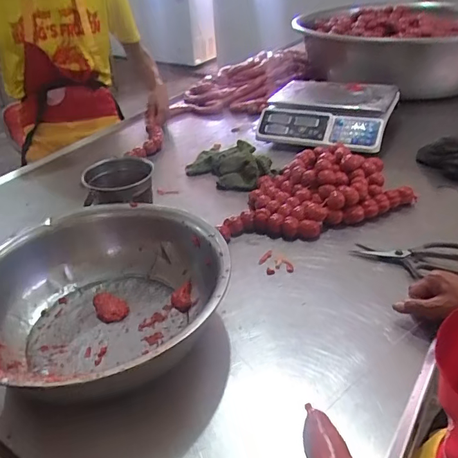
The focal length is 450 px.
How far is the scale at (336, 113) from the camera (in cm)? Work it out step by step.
Edge pixels: (263, 109), (388, 122)
Physical size ≈ 34.4 cm
Size in pixels = sqrt((388 - 263)^2 + (122 - 109)^2) = 126 px
Depth = focal length * physical size / size in pixels = 450 * 34.4 / 126 = 122.9 cm
